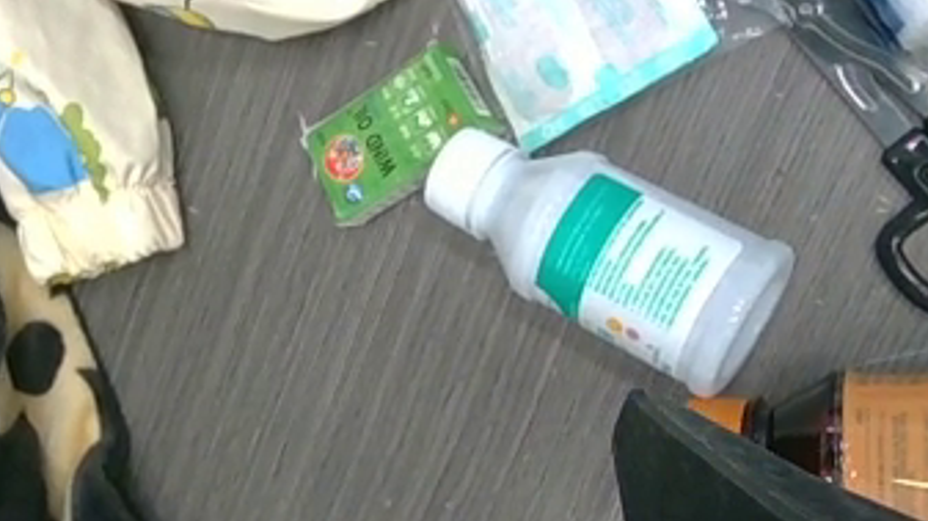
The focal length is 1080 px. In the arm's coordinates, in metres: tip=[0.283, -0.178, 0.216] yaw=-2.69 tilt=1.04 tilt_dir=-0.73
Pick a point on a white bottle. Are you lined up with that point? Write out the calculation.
White bottle: pixel (618, 260)
Where the gripper would land if it went straight down: (675, 367)
Error right in the picture: about -0.003 m
Error up in the picture: about 0.029 m
Picture right, in the arm's axes = (cos(yaw), sin(yaw)) = (cos(-2.69), sin(-2.69)) = (-0.900, -0.436)
Picture up, in the arm's axes = (-sin(yaw), cos(yaw)) = (0.436, -0.900)
Move = error right * picture right + error up * picture up = -0.003 * (-0.900, -0.436) + 0.029 * (0.436, -0.900) = (0.015, -0.025) m
New position = tip + move = (0.283, -0.178) + (0.015, -0.025) = (0.298, -0.203) m
Length of the move = sqrt(0.015^2 + (-0.025)^2) = 0.029 m
Lined up (within 0.02 m)? 0.029 >= 0.02, so no
